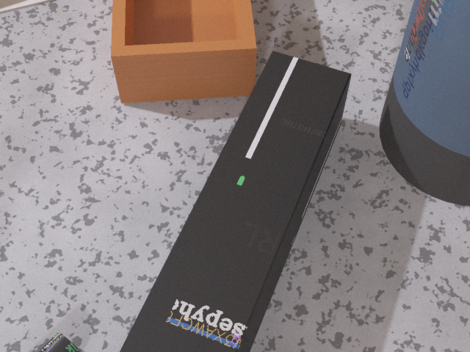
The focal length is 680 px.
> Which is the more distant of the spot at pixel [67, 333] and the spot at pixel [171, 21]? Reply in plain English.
Out of the spot at pixel [67, 333] and the spot at pixel [171, 21], the one further from the camera is the spot at pixel [171, 21].
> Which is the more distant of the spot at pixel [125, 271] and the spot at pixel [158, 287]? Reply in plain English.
Out of the spot at pixel [125, 271] and the spot at pixel [158, 287], the one further from the camera is the spot at pixel [125, 271].
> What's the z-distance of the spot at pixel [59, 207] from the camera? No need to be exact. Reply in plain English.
Looking through the camera, the spot at pixel [59, 207] is about 13 inches away.
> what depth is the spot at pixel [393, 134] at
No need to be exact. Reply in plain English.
The distance between the camera and the spot at pixel [393, 134] comes out to 13 inches.
